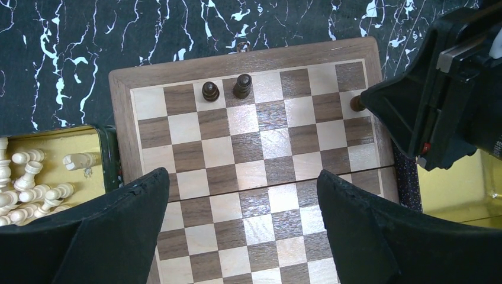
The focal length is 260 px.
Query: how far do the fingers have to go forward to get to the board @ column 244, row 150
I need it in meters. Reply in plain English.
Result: The axial distance from the jaws to the board @ column 244, row 150 is 0.085 m.
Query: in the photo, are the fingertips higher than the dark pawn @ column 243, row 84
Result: No.
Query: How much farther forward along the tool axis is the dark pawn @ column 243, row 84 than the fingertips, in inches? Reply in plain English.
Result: The gripper's remaining advance to be level with the dark pawn @ column 243, row 84 is 3.9 in.
